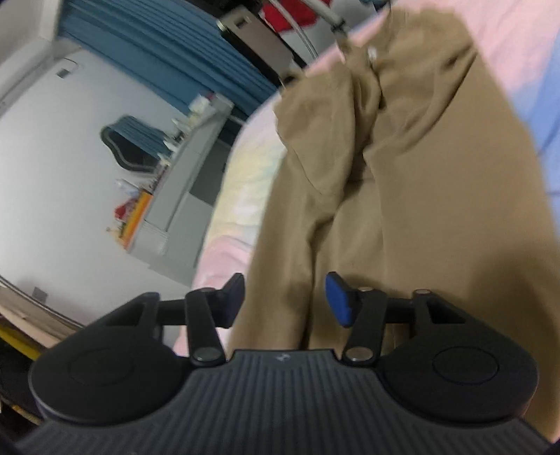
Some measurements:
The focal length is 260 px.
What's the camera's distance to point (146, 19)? The depth is 1.25 m.
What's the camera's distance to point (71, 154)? The depth is 1.22 m.
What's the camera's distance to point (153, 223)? The depth is 1.13 m.
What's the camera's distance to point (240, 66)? The depth is 1.58 m.
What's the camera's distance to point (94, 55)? The depth is 1.46 m.
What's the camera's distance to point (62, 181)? The depth is 1.15 m.
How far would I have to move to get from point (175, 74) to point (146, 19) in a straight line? Straight line: 0.54 m.
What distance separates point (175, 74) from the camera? Point (175, 74) sits about 1.67 m away.
